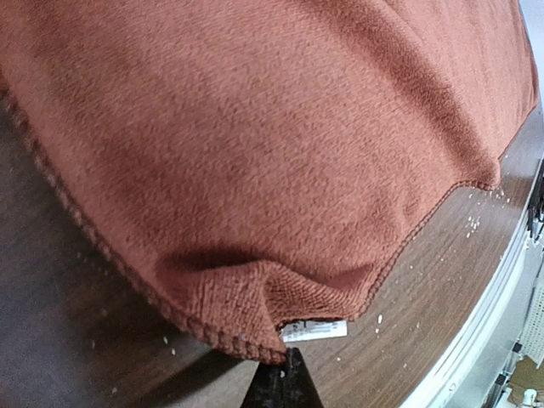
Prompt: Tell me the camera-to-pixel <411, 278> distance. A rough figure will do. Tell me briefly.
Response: Maybe 15 cm.

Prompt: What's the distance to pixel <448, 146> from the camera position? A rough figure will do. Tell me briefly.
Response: Its depth is about 15 cm.

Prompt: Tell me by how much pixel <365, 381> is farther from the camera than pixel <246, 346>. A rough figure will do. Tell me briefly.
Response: 6 cm farther.

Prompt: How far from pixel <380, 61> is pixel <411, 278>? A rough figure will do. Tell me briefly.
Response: roughly 12 cm

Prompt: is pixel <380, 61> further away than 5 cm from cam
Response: Yes

